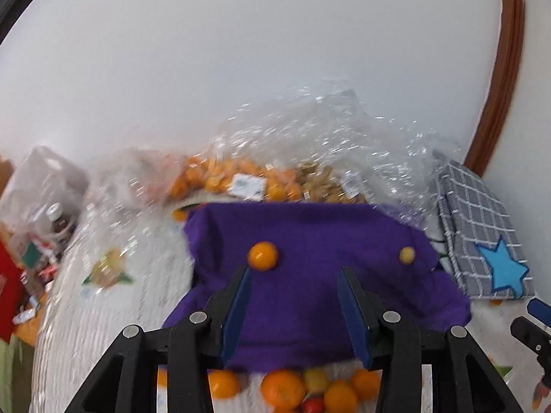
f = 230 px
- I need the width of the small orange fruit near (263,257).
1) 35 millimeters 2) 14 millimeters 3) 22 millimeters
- 1
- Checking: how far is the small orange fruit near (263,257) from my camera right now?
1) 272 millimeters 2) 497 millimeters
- 1
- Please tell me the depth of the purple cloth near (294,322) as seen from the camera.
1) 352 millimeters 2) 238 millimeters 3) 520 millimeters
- 2
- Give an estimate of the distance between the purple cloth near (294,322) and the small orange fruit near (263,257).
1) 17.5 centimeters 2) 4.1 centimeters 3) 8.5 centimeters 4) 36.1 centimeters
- 3
